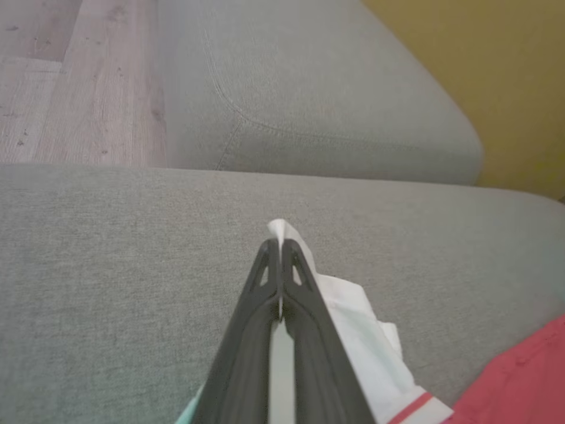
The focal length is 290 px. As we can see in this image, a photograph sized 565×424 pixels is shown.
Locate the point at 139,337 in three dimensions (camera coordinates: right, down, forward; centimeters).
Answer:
(-6.8, 5.9, 13.2)

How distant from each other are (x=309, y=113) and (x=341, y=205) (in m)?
0.177

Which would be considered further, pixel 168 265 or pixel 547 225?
pixel 547 225

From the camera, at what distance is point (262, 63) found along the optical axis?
39.6 cm

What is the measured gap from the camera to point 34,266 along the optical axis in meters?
0.138

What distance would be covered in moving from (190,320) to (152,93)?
0.851m

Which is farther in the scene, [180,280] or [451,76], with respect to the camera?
[451,76]

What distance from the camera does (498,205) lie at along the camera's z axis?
1.205 feet

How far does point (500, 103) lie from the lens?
0.588 meters

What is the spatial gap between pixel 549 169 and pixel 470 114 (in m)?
0.194

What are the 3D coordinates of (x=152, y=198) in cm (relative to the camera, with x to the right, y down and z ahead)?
(-8.9, -0.9, 19.4)

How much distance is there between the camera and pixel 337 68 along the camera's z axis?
0.449m

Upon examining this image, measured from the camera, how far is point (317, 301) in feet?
0.253

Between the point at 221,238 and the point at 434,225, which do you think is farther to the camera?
the point at 434,225

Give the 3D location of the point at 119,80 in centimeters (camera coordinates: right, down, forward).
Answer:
(-45.9, -37.0, 80.7)

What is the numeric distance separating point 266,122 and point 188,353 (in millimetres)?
285

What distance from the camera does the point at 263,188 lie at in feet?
0.784

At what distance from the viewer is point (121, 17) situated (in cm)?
100.6

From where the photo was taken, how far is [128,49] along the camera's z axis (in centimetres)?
90.9

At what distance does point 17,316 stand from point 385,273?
213 mm

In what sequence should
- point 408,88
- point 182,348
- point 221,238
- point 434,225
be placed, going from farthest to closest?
point 408,88, point 434,225, point 221,238, point 182,348

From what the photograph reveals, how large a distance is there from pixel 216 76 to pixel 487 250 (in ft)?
1.228

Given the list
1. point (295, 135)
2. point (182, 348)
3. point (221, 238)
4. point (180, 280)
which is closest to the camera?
point (182, 348)
